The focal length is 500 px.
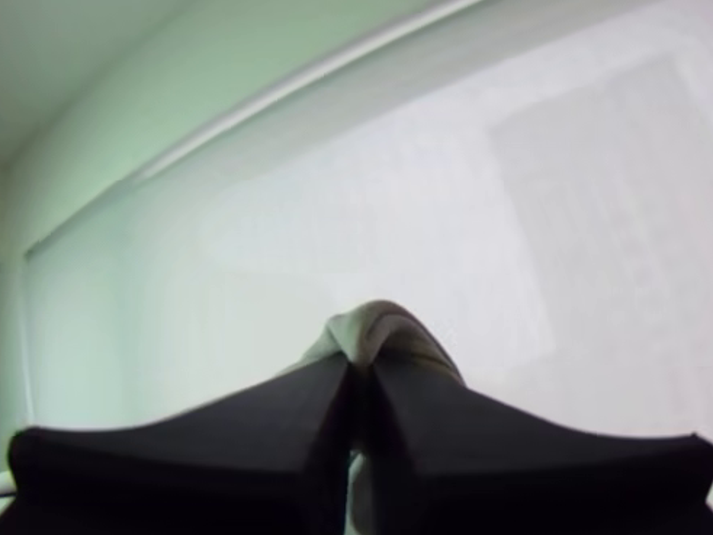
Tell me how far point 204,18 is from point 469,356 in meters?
0.896

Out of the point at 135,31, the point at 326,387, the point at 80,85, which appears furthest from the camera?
the point at 80,85

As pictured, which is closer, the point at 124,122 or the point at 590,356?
the point at 590,356

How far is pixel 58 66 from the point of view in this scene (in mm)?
1095

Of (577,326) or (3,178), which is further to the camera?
(3,178)

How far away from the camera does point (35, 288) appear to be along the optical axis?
114.6cm

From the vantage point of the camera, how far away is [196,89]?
93.4 cm

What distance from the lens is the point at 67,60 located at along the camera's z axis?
1083 millimetres

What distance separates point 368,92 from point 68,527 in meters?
0.766

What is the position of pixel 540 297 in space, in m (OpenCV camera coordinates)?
(0.228, 0.039, 0.589)

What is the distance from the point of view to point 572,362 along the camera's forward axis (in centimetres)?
56.2

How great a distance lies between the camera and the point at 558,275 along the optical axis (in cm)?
58.3

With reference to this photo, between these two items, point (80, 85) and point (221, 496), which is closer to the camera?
point (221, 496)

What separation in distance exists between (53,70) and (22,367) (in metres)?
0.822

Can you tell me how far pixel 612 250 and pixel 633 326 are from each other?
0.097m

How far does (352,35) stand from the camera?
29.88 inches

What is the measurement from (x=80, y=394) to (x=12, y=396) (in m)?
0.439

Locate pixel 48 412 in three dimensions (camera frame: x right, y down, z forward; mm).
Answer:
(-767, 375, 1042)

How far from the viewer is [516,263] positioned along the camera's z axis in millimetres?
609

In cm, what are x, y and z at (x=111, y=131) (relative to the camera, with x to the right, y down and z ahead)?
(-59.4, -31.9, 106.9)

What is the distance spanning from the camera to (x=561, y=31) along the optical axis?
0.611 m

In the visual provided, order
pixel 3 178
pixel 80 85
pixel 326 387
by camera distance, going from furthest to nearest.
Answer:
pixel 3 178, pixel 80 85, pixel 326 387

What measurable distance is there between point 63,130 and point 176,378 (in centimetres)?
86.2
